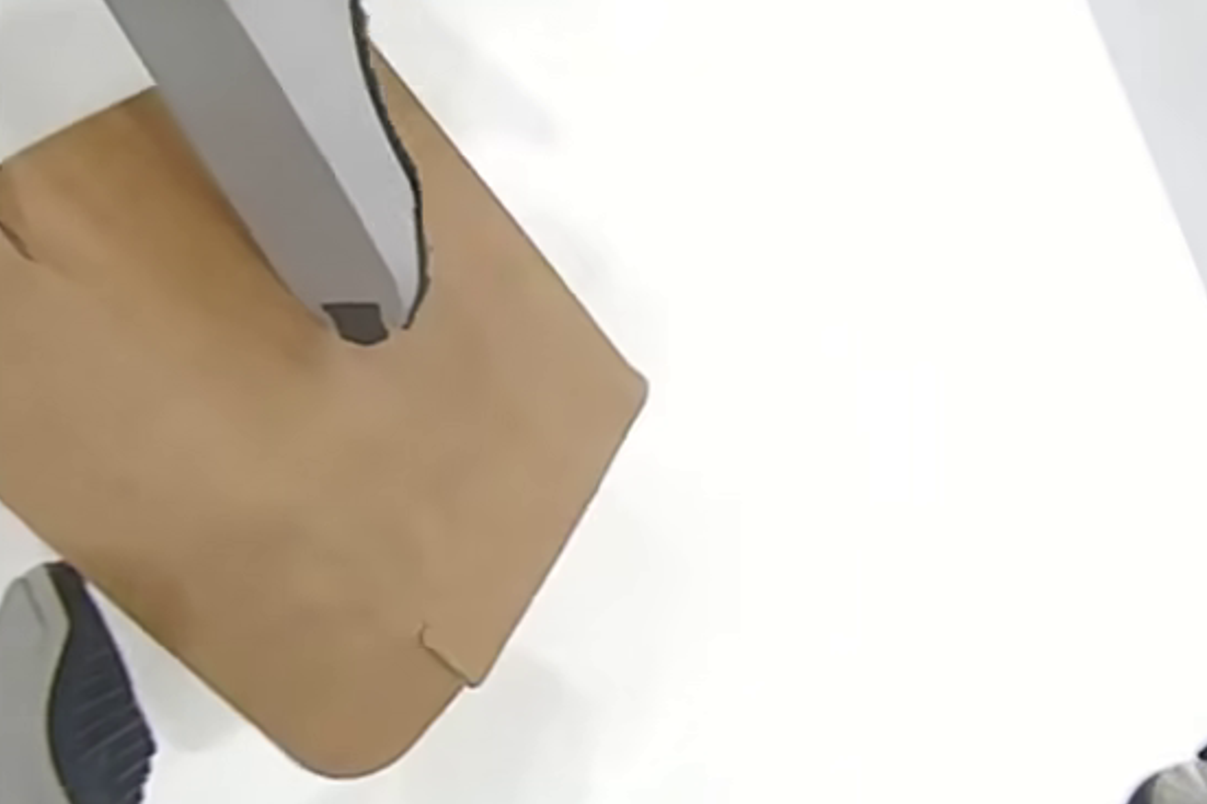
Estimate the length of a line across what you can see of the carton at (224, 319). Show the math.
True size ≈ 8.6 cm
Edges: (45, 140), (522, 617)
Apparent size = √((522 - 45)² + (617 - 140)²) = 675 px
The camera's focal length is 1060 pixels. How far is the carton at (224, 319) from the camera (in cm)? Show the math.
Depth = focal length · true size / apparent size = 1060 · 8.6 / 675 = 13.5 cm
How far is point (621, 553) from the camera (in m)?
0.283
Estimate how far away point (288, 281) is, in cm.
13.1
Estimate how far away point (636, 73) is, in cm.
29.1
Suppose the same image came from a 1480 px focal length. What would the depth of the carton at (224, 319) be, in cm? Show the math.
Depth = focal length · true size / apparent size = 1480 · 8.6 / 675 = 18.9 cm
